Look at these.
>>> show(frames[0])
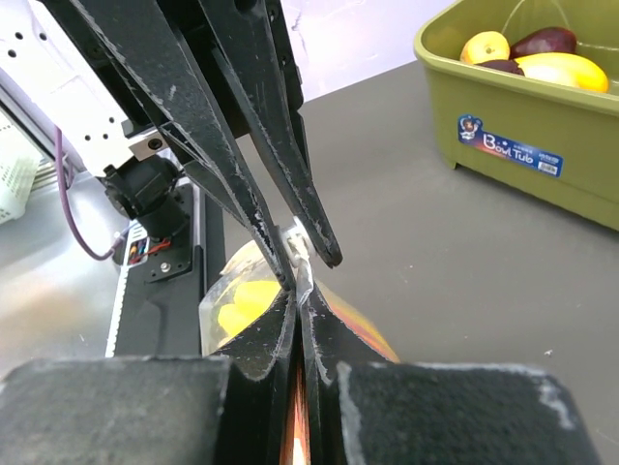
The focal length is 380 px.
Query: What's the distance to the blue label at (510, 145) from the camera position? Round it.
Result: 0.40 metres
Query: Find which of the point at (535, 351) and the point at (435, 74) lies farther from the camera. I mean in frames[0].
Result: The point at (435, 74)
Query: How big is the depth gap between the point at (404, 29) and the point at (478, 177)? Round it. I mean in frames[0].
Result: 0.26 metres
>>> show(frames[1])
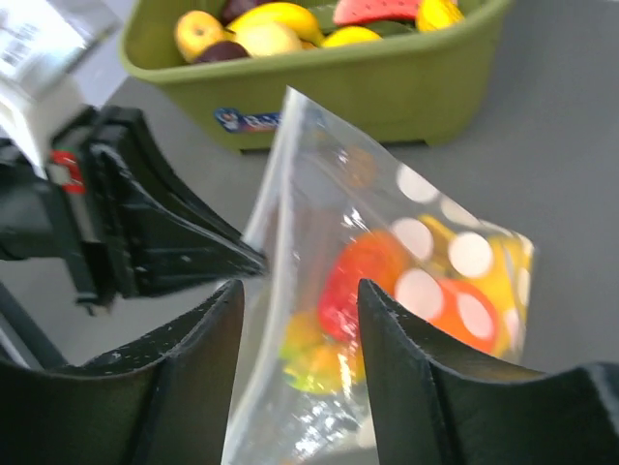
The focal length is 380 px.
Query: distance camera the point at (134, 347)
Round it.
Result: 0.08 metres
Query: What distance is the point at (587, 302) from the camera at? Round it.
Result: 0.32 metres
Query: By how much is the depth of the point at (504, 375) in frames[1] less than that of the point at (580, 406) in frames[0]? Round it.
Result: 0.24 metres
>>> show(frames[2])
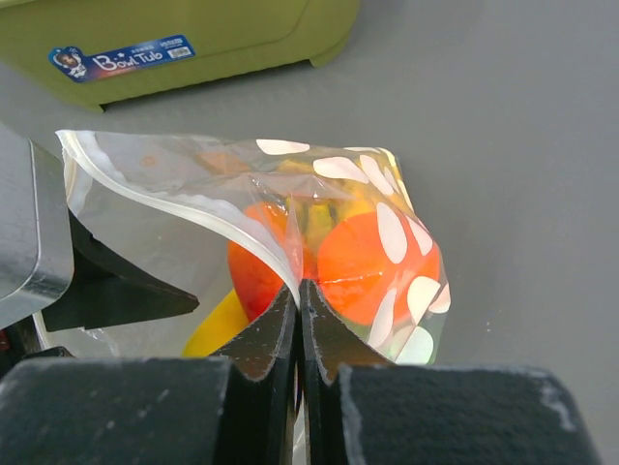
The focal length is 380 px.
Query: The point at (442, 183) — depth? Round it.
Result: 0.34 metres
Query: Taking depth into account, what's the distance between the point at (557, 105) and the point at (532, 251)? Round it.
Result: 0.14 metres
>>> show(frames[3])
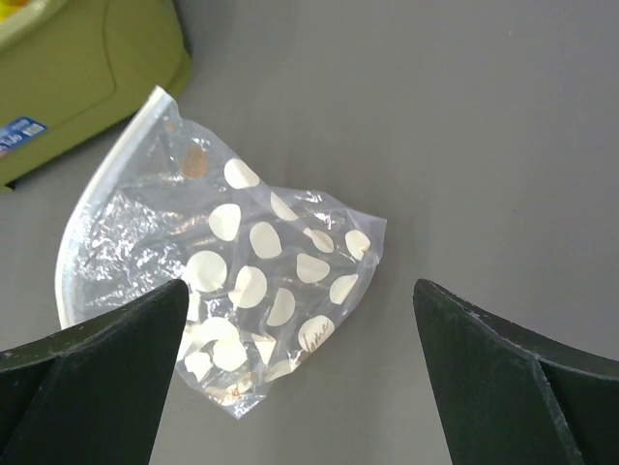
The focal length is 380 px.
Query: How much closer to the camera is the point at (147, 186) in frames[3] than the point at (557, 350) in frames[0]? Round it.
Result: 0.05 metres
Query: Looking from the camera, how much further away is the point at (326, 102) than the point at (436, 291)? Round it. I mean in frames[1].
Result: 0.13 metres
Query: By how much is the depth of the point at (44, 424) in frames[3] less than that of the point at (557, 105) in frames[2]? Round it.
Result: 0.28 metres
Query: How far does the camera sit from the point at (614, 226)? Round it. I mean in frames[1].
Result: 0.34 metres
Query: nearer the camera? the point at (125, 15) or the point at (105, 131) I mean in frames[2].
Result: The point at (125, 15)
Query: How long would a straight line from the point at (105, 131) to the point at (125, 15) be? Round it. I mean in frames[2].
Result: 0.16 metres
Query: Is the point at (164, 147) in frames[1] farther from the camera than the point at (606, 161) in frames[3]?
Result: Yes
